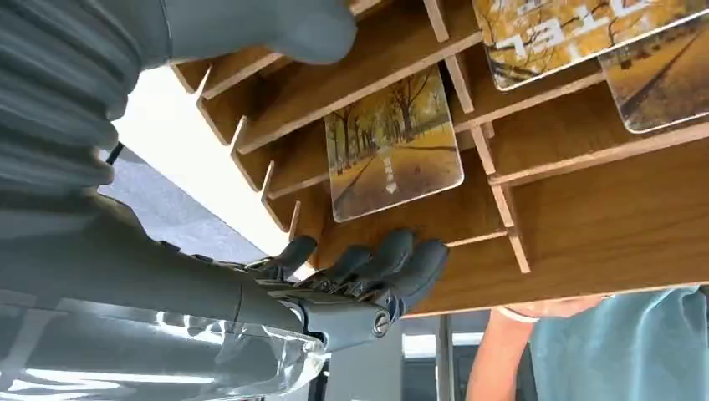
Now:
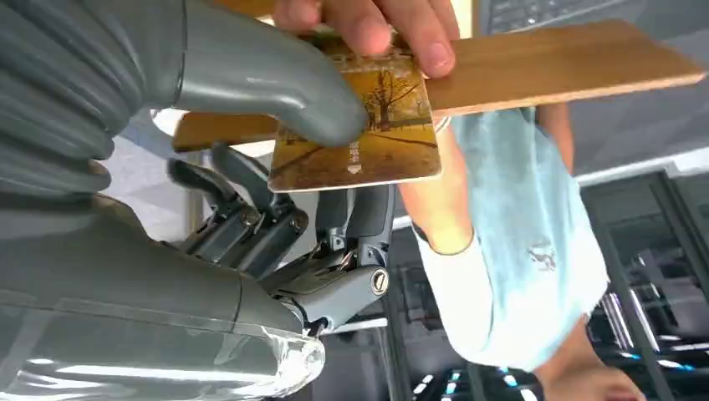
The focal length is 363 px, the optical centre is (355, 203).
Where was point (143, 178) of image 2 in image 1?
[231, 256]
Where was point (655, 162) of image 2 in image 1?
out of view
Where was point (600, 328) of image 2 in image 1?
out of view
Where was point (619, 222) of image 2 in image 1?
out of view
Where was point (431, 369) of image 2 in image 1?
out of view
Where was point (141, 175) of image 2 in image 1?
[230, 254]
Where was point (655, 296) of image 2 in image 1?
out of view
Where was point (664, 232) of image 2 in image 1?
out of view
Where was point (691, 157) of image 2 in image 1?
out of view
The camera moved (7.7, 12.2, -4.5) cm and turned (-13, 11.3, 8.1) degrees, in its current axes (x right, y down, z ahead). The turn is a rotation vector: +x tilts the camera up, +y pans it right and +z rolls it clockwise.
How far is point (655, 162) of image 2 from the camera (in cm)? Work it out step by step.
Same point in image 1: out of view, so can't triangulate
Depth by eye ≈ 293.3 cm
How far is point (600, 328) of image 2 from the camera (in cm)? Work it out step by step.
Same point in image 1: out of view, so can't triangulate
Depth by eye ≈ 310.8 cm
